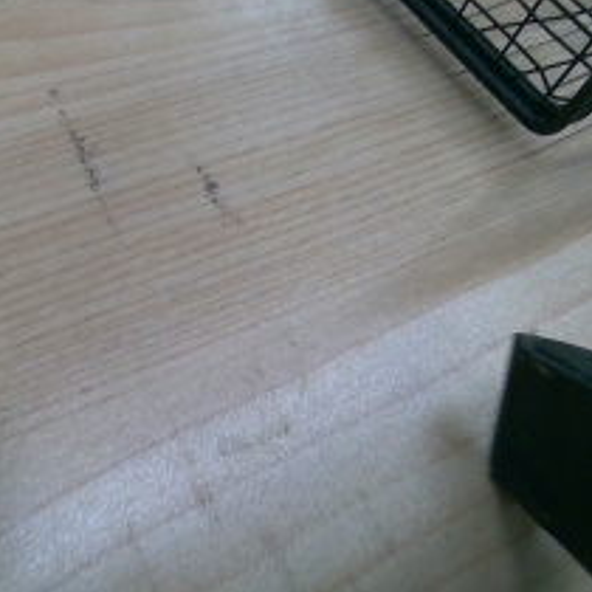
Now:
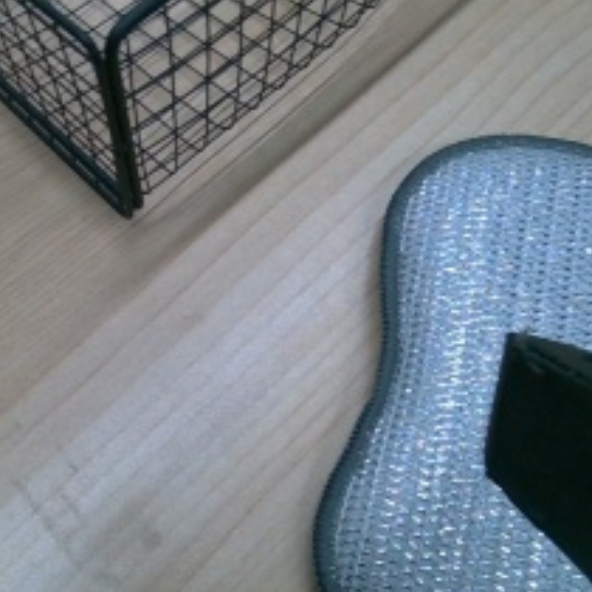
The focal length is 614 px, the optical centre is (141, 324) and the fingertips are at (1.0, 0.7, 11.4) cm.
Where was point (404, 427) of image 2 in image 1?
out of view
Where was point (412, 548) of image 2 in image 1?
out of view
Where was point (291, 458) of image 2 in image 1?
out of view
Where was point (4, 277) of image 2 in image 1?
[291, 175]
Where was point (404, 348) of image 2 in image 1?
out of view
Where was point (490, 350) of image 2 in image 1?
out of view
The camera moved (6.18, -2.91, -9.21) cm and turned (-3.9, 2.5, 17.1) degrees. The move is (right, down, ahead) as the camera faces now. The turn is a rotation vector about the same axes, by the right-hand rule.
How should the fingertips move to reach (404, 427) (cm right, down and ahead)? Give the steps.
In image 1: out of view, so can't triangulate
Depth ~ 17.1 cm
Right of the camera = (x - centre x) * depth / focal length = (404 - 141) * 17.1 / 614 = 7.3 cm
Down from the camera = (y - centre y) * depth / focal length = (427 - 324) * 17.1 / 614 = 2.9 cm
From the fingertips = (right, down, depth) - fingertips = (7.3, 2.9, 17.1) - (1.0, 0.7, 11.4) = (6.3, 2.2, 5.7) cm
Is that point where the fingertips would close? no
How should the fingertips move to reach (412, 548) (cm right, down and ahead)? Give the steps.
In image 1: out of view, so can't triangulate
Depth ~ 15.9 cm
Right of the camera = (x - centre x) * depth / focal length = (412 - 141) * 15.9 / 614 = 7.0 cm
Down from the camera = (y - centre y) * depth / focal length = (548 - 324) * 15.9 / 614 = 5.8 cm
From the fingertips = (right, down, depth) - fingertips = (7.0, 5.8, 15.9) - (1.0, 0.7, 11.4) = (6.0, 5.1, 4.5) cm
Is that point where the fingertips would close? no
